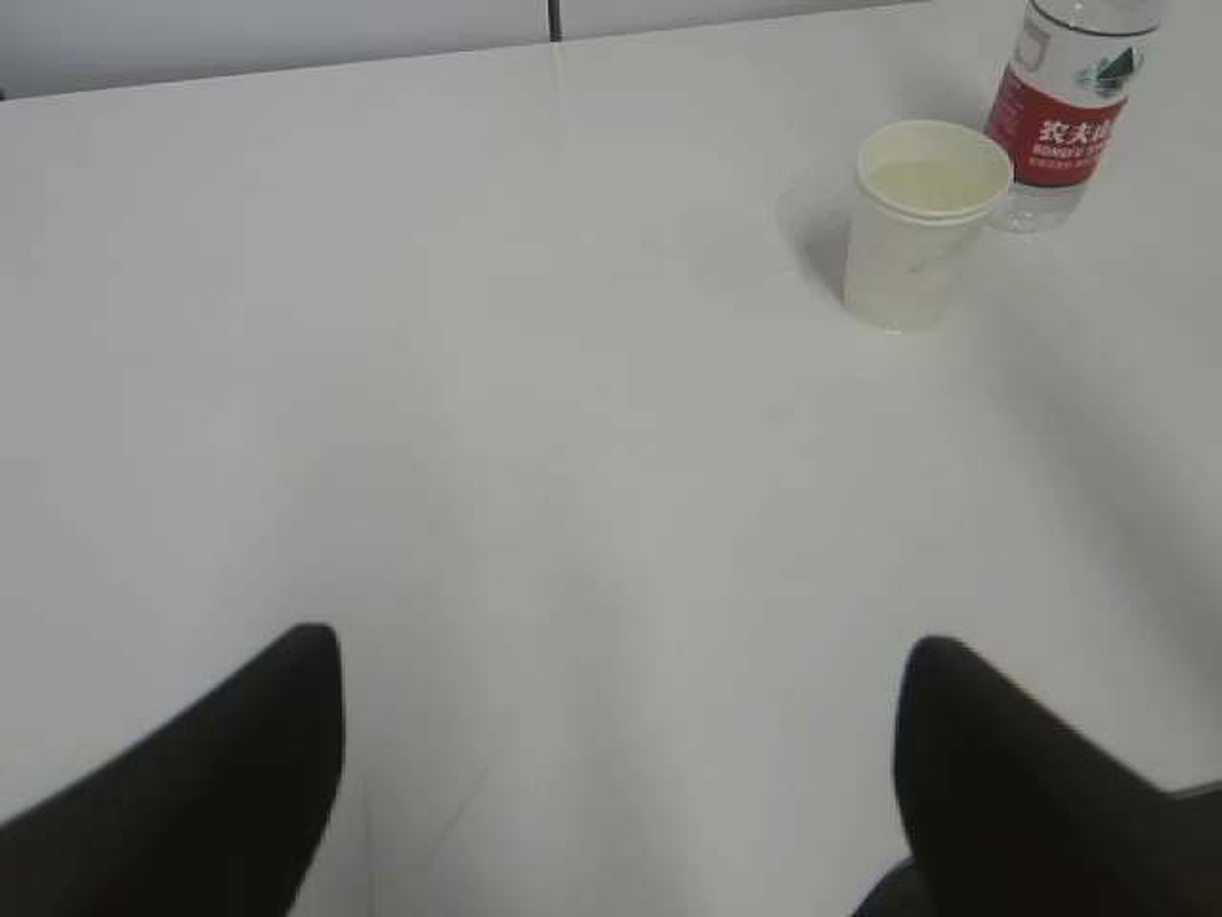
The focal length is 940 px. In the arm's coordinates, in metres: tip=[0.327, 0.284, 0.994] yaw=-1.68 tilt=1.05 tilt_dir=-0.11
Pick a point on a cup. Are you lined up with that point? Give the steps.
Cup: at (930, 176)
Where the gripper would land if it went straight down: below the image
Error right in the image ≈ 0.144 m
Error up in the image ≈ 0.318 m
Image right, in the arm's axes = (cos(yaw), sin(yaw)) = (cos(-1.68), sin(-1.68)) = (-0.109, -0.994)
Image up, in the arm's axes = (-sin(yaw), cos(yaw)) = (0.994, -0.109)
Move = error right × image right + error up × image up = 0.144 × (-0.109, -0.994) + 0.318 × (0.994, -0.109) = (0.300, -0.178) m
Target = tip + move = (0.327, 0.284) + (0.300, -0.178) = (0.627, 0.106) m
Length of the move = √(0.300² + (-0.178)²) = 0.349 m
Lined up (within 0.02 m)? 0.349 ≥ 0.02, so no
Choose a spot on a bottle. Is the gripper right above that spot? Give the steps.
Bottle: at (1079, 52)
Where the gripper would land if it went straight down: below the image
Error right in the image ≈ 0.211 m
Error up in the image ≈ 0.358 m
Image right, in the arm's axes = (cos(yaw), sin(yaw)) = (cos(-1.68), sin(-1.68)) = (-0.109, -0.994)
Image up, in the arm's axes = (-sin(yaw), cos(yaw)) = (0.994, -0.109)
Move = error right × image right + error up × image up = 0.211 × (-0.109, -0.994) + 0.358 × (0.994, -0.109) = (0.333, -0.249) m
Target = tip + move = (0.327, 0.284) + (0.333, -0.249) = (0.660, 0.035) m
Length of the move = √(0.333² + (-0.249)²) = 0.416 m
Lined up (within 0.02 m)? 0.416 ≥ 0.02, so no
